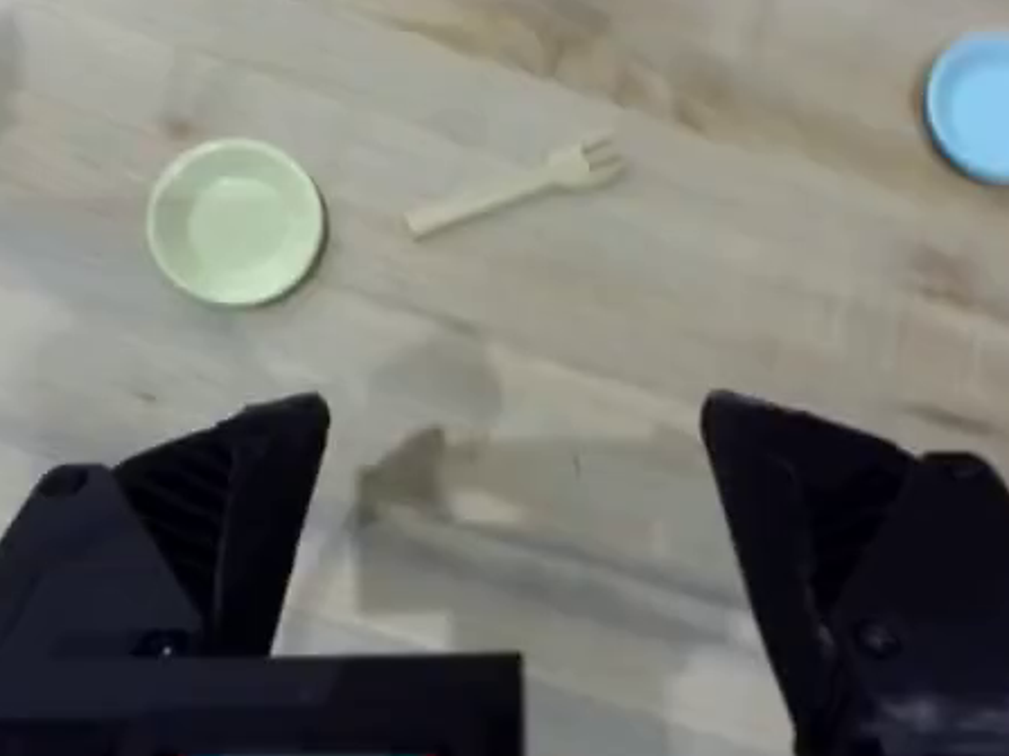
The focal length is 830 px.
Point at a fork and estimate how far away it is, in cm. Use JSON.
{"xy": [515, 190], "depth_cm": 40.4}
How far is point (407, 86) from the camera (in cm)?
41.0
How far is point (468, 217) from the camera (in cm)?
40.2
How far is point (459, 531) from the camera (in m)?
0.386
